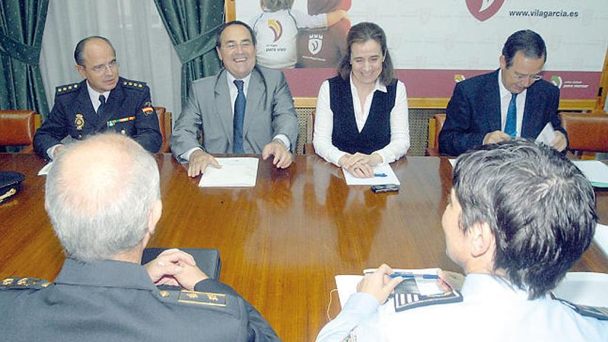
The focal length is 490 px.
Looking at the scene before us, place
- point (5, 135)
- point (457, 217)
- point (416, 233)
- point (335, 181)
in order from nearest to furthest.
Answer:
1. point (457, 217)
2. point (416, 233)
3. point (335, 181)
4. point (5, 135)

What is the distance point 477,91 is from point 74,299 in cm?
238

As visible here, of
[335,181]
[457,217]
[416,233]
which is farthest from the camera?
[335,181]

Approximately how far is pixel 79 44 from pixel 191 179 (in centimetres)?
125

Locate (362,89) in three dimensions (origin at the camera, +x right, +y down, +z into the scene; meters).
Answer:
(0.33, -0.47, 2.80)

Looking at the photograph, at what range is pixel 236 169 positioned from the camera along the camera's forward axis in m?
2.18

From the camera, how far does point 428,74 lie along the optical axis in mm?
3721

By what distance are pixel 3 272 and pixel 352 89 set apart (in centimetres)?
194

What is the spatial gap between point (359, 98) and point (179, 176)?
118cm

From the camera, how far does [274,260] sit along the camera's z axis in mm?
1484

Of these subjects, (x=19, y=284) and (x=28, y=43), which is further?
(x=28, y=43)

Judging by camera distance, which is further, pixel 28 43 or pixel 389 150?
pixel 28 43

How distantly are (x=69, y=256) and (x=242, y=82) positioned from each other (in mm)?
1936

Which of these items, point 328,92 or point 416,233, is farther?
point 328,92

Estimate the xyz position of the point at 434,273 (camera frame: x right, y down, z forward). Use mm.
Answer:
(375, 294, 1407)

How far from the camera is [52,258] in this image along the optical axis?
4.93ft

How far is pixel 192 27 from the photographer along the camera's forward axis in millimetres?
3758

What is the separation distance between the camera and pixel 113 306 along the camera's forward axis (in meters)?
0.89

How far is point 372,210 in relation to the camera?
5.93ft

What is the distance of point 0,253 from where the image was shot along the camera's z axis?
153cm

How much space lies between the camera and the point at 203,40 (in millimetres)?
3793

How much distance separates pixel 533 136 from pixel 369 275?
76.2 inches

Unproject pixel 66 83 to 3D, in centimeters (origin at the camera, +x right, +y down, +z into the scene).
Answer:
(-193, -71, 398)
